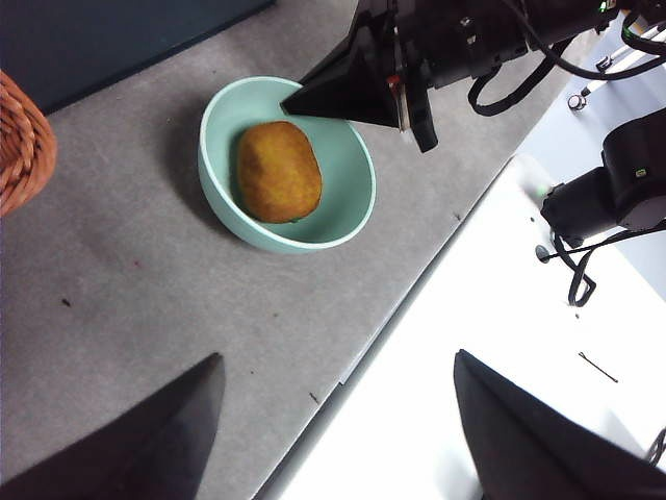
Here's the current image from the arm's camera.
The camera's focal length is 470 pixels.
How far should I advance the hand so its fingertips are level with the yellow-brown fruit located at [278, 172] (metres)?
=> 0.194 metres or so.
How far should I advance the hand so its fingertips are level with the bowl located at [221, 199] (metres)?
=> 0.155 metres or so.
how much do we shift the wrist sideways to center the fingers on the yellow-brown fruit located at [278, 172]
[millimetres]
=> 41 millimetres left or so.
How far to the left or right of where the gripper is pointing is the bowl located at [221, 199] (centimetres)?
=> Approximately 6.9 centimetres left.
